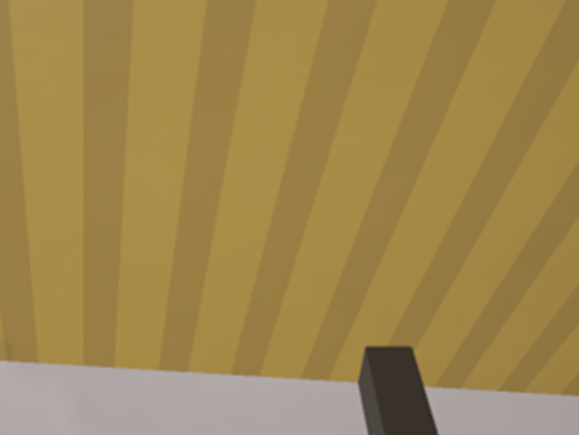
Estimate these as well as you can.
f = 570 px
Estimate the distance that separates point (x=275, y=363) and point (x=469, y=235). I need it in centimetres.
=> 8.7 cm
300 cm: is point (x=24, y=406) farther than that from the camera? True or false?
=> false
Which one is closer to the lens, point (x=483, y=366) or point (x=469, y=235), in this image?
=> point (x=469, y=235)
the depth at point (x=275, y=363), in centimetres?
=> 22.2 cm
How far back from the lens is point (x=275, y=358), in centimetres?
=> 22.0 cm
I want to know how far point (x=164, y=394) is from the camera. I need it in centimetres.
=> 141.0 cm
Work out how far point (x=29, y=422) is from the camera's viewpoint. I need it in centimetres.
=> 143.2 cm
